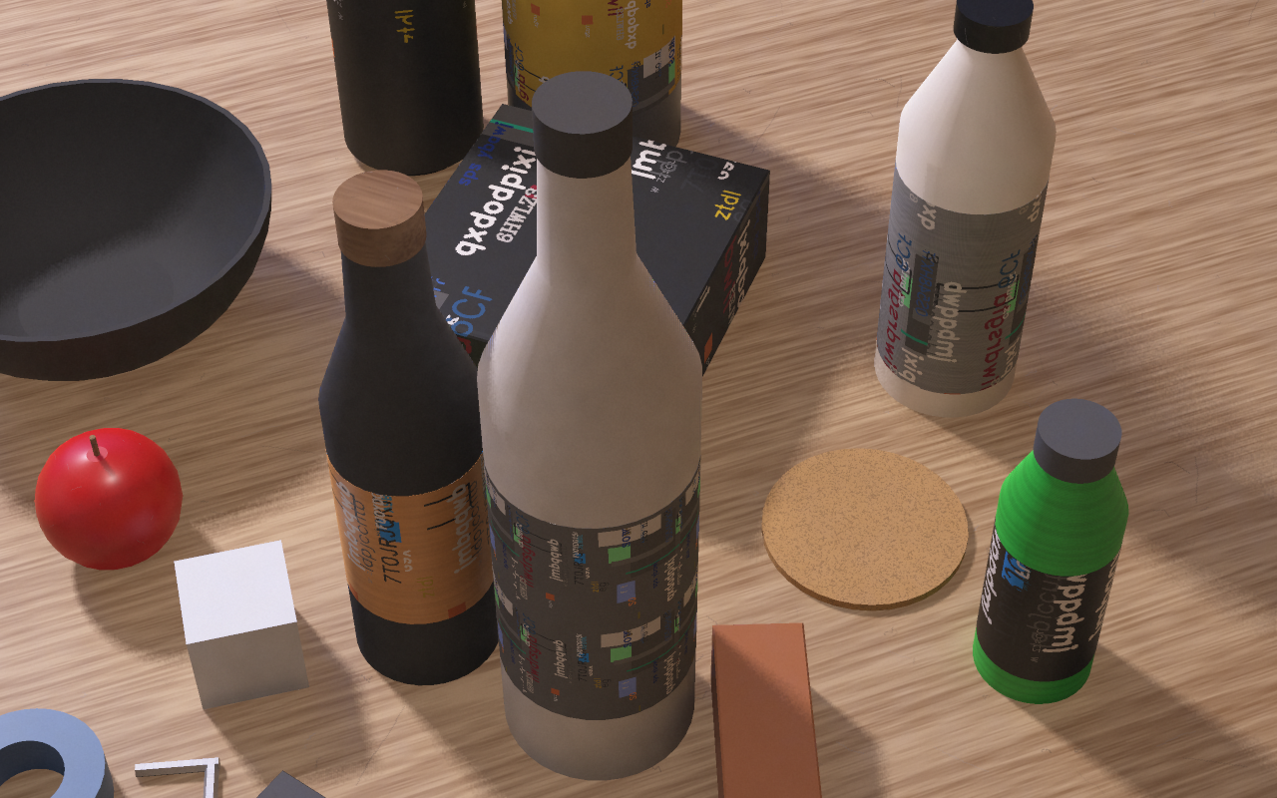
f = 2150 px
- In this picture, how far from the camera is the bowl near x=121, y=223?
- The camera is 1046 mm from the bowl near x=121, y=223.
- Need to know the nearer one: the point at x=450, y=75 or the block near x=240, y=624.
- The nearer one is the block near x=240, y=624.
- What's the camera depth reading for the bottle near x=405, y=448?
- Close to 762 mm.
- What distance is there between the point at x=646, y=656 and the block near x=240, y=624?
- Close to 164 mm.
